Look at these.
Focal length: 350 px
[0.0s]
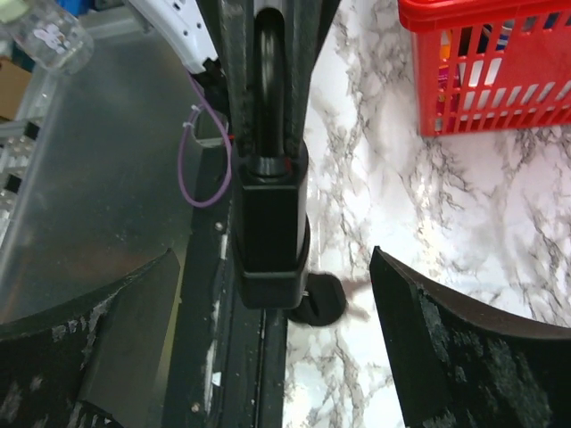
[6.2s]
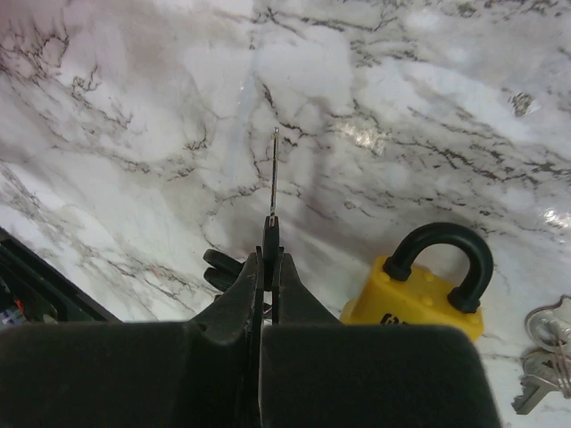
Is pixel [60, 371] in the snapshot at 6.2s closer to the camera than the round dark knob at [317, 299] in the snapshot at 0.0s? yep
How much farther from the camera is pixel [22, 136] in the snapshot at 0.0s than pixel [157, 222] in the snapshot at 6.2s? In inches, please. 18.2
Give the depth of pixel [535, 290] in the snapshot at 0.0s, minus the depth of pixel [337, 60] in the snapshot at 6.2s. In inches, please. 10.1
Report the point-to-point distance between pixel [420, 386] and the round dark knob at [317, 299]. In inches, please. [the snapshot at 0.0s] 12.5
